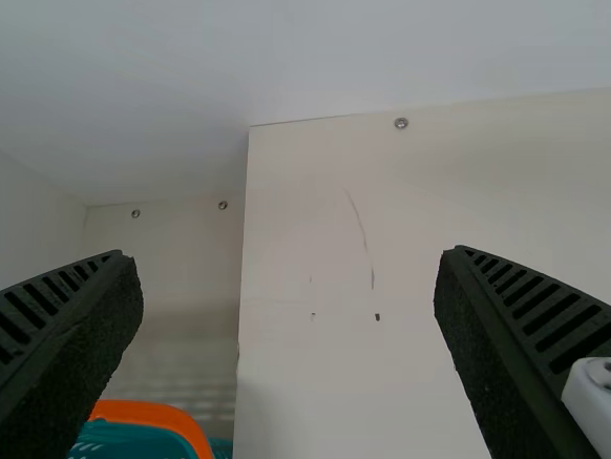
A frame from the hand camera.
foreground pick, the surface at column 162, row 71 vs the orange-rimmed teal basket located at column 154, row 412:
The orange-rimmed teal basket located at column 154, row 412.
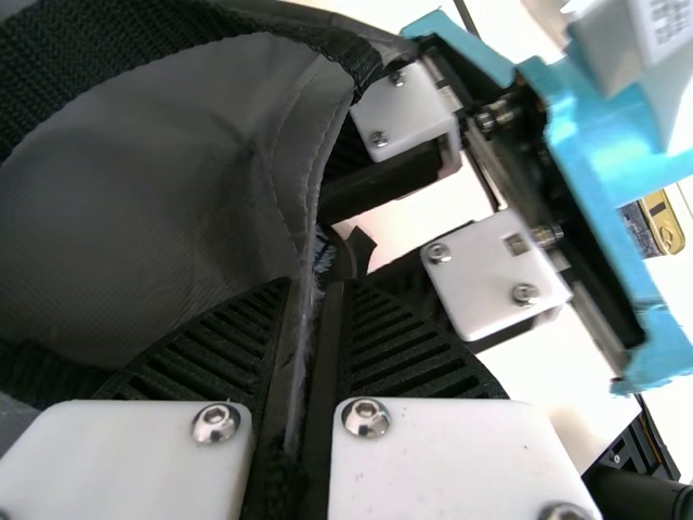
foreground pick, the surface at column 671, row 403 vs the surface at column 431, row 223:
The surface at column 431, row 223.
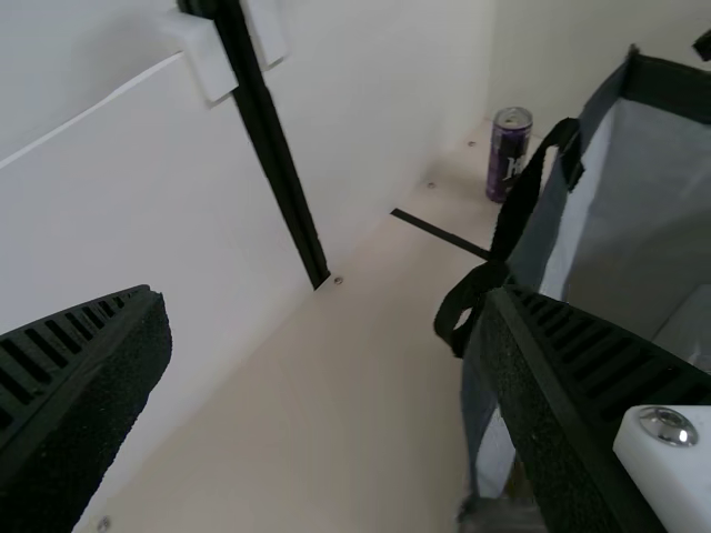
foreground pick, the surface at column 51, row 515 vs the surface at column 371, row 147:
The surface at column 51, row 515.
